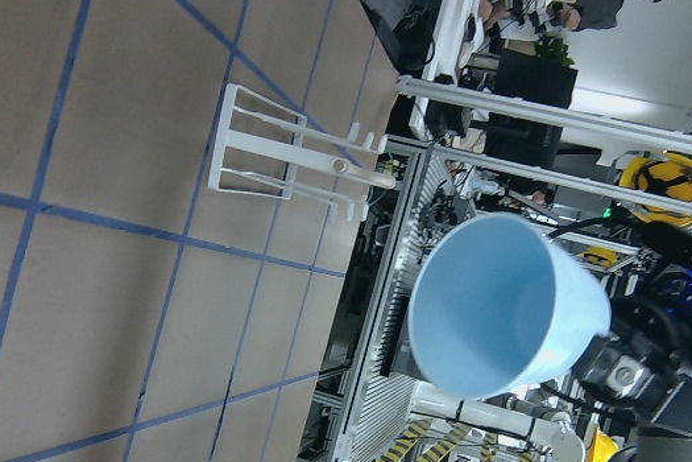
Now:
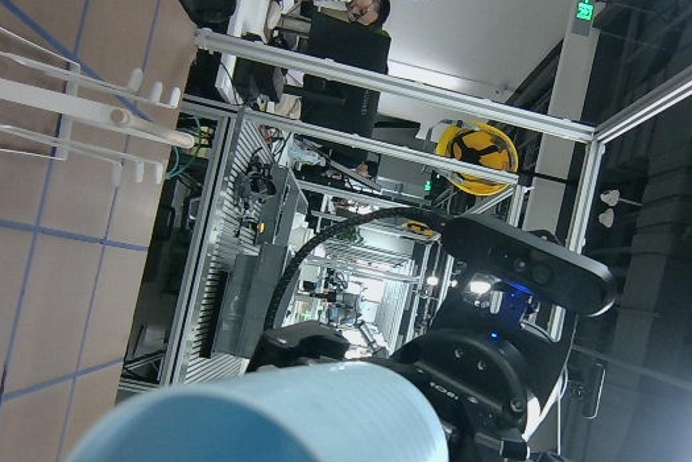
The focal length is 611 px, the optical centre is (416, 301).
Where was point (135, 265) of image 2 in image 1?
[334, 290]
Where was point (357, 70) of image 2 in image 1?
[542, 107]
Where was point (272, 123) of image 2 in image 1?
[457, 157]
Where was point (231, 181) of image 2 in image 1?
[417, 212]
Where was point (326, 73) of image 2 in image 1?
[511, 111]
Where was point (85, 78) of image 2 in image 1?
[310, 130]
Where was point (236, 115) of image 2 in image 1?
[426, 151]
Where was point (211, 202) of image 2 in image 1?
[399, 231]
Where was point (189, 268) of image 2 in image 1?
[376, 292]
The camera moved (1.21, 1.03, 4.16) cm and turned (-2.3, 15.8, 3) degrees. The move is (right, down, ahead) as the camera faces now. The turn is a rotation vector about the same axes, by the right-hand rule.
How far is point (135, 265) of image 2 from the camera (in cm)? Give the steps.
Match in image 1: (334, 290)
Lens distortion: small
Without the rotation = (334, 290) rotated by (2.3, -15.8, -3) degrees = (150, 273)
Parallax in x = 150 - 135 = 15 px
Pixels from centre = 150 - 416 = -266 px
Depth = (focal length * move right - pixels from centre * move ahead) / parallax = (611 * 1.21 - (-266) * 4.16) / 15 = (739.31 - (-1106.56)) / 15 = 1845.87 / 15 = 123.1 cm
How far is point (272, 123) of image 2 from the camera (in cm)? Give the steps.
Match in image 1: (457, 157)
Lens distortion: small
Without the rotation = (457, 157) rotated by (2.3, -15.8, -3) degrees = (278, 130)
Parallax in y = 130 - 123 = 7 px, too small to triangulate
Depth ≈ 194.4 cm
